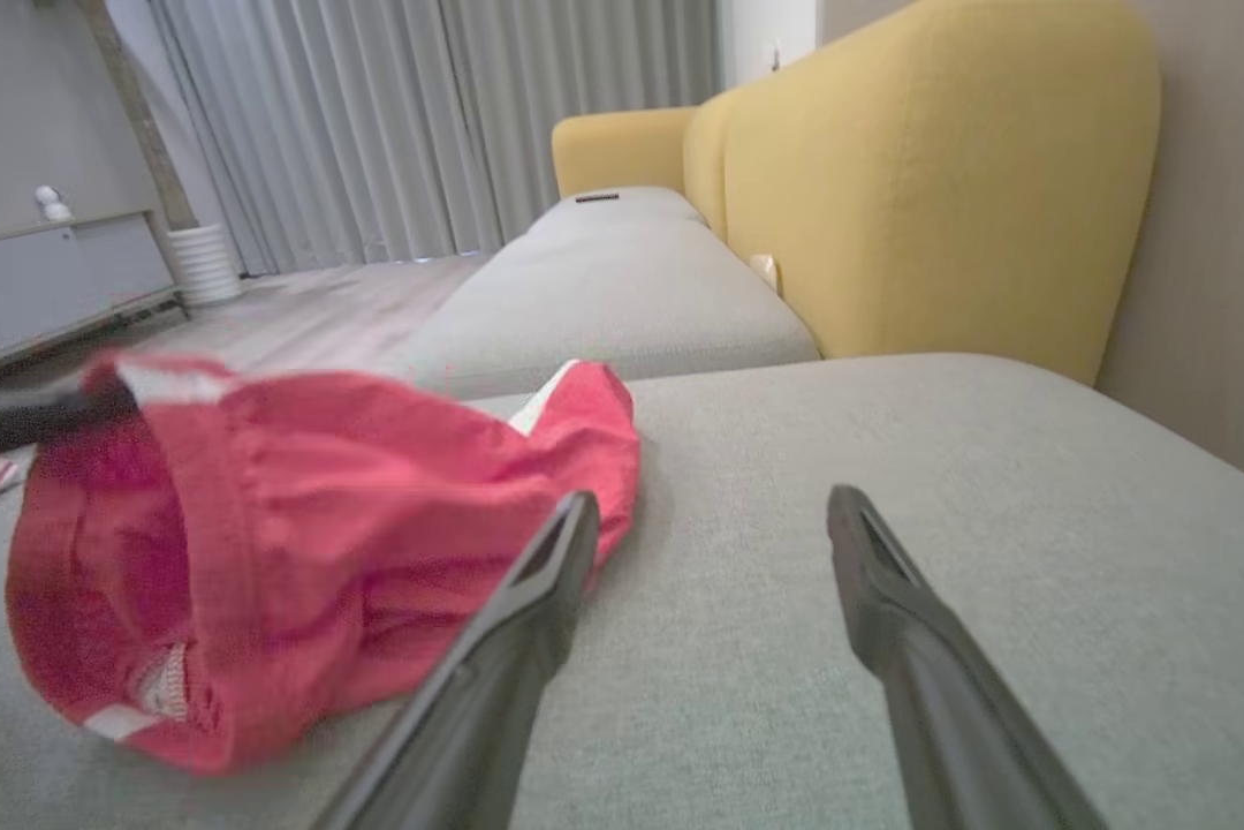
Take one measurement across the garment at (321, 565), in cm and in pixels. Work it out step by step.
Physical size ≈ 13.4 cm
Edges: (320, 720), (324, 371)
Apparent size = √((324 - 320)² + (720 - 371)²) = 349 px
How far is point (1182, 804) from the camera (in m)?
0.171
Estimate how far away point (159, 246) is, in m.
2.468
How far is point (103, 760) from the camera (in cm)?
19.4
